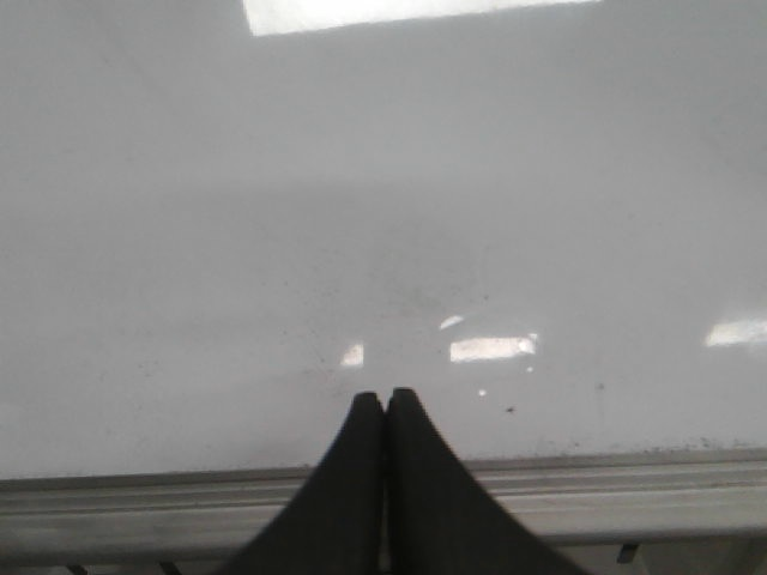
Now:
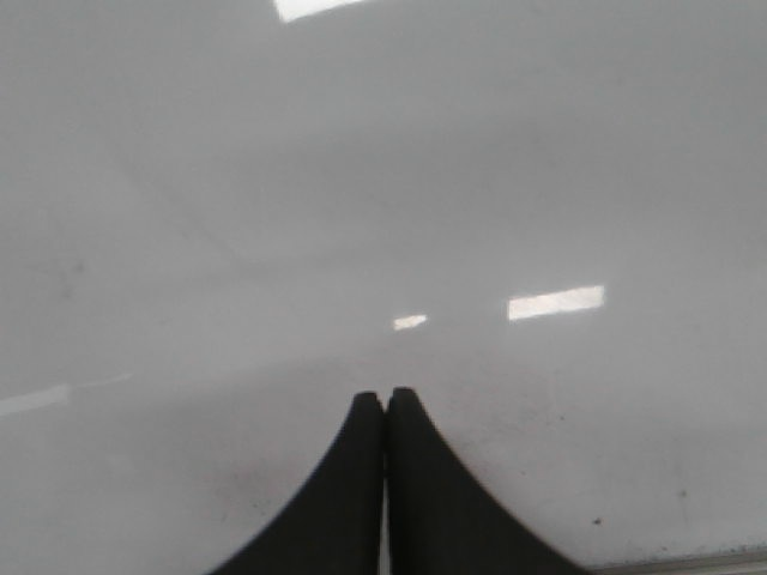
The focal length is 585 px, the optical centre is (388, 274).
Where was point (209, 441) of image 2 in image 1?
[95, 291]
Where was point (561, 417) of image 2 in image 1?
[486, 299]
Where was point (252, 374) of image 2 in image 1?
[157, 222]
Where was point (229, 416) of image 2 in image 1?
[124, 266]
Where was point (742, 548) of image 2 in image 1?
[657, 449]
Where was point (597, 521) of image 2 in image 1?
[510, 410]
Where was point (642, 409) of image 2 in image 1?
[570, 297]
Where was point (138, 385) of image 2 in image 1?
[22, 221]
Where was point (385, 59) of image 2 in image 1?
out of view
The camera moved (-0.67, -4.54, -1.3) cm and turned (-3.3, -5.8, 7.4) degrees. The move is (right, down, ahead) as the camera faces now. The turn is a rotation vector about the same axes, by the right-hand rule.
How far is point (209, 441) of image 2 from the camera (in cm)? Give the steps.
Match in image 1: (95, 291)
Lens distortion: small
With the camera's turn undone = (95, 291) rotated by (3.3, 5.8, -7.4) degrees = (168, 290)
Parallax in y = 290 - 441 = -151 px
Pixels from centre = 290 - 274 = 16 px
Depth = (focal length · move down - pixels from centre · move ahead) / parallax = (585 · (-4.54) - 16 · (-1.3)) / (-151) = (-2655.9 - (-20.8)) / (-151) = -2635.1 / (-151) = 17.5 cm
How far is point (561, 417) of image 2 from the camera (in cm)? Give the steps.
Match in image 1: (486, 299)
Lens distortion: small
With the camera's turn undone = (486, 299) rotated by (3.3, 5.8, -7.4) degrees = (548, 249)
Parallax in y = 249 - 417 = -168 px
Pixels from centre = 249 - 274 = -25 px
Depth = (focal length · move down - pixels from centre · move ahead) / parallax = (585 · (-4.54) - (-25) · (-1.3)) / (-168) = (-2655.9 - 32.5) / (-168) = -2688.4 / (-168) = 16.0 cm
